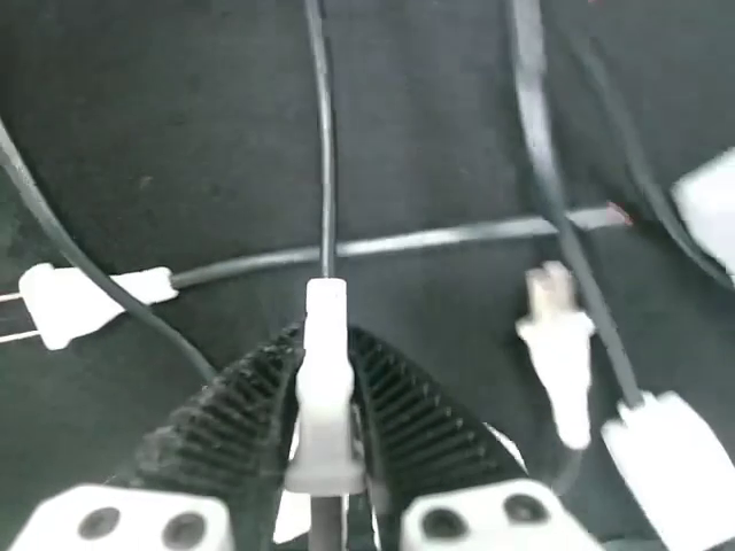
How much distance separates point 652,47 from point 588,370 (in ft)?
0.32

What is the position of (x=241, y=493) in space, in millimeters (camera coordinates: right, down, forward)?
(-18, 35, 81)

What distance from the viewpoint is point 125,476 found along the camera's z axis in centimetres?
8.2

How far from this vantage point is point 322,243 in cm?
15.1

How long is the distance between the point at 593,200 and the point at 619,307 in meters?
0.04

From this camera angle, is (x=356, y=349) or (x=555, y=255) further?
(x=555, y=255)

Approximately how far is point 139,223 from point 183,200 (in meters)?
0.01

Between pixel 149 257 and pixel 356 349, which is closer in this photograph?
pixel 356 349

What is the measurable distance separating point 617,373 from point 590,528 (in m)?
0.07

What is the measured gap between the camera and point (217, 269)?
0.16m

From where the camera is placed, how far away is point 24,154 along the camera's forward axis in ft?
0.48

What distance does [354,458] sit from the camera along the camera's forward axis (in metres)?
0.11

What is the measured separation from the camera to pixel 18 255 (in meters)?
0.16

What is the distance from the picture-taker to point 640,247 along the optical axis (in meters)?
0.15

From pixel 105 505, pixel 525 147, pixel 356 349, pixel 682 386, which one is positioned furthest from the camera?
pixel 682 386

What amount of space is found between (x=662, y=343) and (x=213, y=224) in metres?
0.14

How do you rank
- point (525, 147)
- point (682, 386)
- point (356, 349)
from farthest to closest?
point (682, 386)
point (525, 147)
point (356, 349)

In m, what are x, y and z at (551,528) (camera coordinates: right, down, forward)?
(0.027, 0.036, 0.073)

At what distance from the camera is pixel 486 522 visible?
0.07 meters

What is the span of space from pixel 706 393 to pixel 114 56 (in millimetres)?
205

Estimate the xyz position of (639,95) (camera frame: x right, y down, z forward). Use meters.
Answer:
(0.075, -0.046, 0.141)

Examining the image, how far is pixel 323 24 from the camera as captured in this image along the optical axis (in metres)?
0.14

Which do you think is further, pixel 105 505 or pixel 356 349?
pixel 356 349
